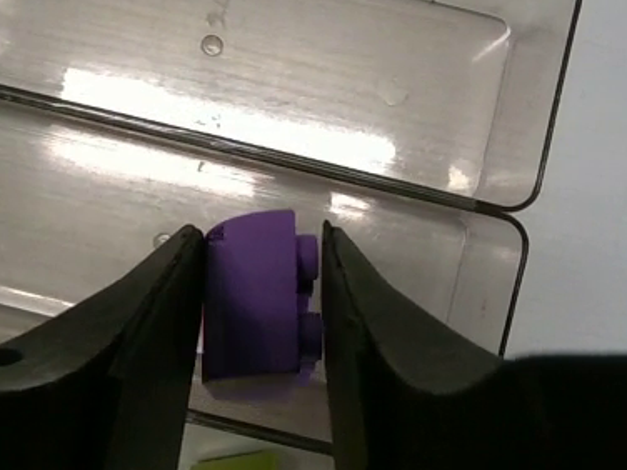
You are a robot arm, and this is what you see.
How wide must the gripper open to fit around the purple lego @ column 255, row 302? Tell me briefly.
2.1 cm or so.
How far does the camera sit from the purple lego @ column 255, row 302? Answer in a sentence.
The camera is 12.8 cm from the purple lego @ column 255, row 302.
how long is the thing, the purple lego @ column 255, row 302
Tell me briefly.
Maybe 3.2 cm.
